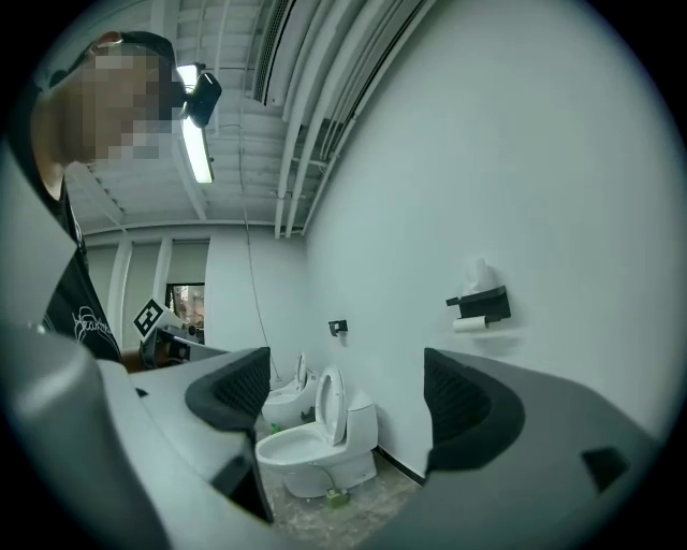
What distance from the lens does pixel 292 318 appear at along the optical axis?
2239 mm

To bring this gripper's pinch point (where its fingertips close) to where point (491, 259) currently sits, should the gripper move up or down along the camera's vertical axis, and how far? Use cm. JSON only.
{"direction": "up", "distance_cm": 9.3}

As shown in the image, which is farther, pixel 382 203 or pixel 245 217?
pixel 245 217

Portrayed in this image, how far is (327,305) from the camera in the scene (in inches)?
67.60

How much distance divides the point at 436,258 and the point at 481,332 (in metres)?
0.318

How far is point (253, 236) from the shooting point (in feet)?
8.077

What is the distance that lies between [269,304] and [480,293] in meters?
2.364

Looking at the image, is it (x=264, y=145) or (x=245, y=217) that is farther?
(x=245, y=217)

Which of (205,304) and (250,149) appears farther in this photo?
(205,304)

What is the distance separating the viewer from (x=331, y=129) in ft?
3.818

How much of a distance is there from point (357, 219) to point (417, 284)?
2.216ft

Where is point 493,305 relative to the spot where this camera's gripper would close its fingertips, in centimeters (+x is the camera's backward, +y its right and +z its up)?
(-28.4, 47.0, -5.0)

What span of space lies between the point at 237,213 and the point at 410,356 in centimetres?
288.4

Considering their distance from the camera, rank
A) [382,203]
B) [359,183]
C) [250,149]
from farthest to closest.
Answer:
[250,149], [359,183], [382,203]

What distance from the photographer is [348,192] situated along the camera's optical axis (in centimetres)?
127.8

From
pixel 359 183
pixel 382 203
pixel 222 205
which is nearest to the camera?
pixel 382 203

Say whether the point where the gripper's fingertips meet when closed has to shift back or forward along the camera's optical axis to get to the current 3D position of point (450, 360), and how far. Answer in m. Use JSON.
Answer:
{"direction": "back", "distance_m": 0.045}

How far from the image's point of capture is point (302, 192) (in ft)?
6.344

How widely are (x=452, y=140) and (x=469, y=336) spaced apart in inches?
29.21

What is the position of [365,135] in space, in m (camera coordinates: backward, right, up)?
(-1.007, 0.167, 1.029)

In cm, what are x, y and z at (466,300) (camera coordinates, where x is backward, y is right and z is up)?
(-40.2, 35.7, -8.1)

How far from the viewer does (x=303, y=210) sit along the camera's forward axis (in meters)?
2.463

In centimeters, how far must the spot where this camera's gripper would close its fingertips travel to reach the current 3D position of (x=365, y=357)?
110.4

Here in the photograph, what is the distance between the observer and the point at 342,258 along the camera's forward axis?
138.1cm

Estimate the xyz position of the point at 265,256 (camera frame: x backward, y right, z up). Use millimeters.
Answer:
(-2422, -1233, 255)

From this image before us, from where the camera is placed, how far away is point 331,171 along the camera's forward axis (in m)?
1.636

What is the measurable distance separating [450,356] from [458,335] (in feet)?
1.954
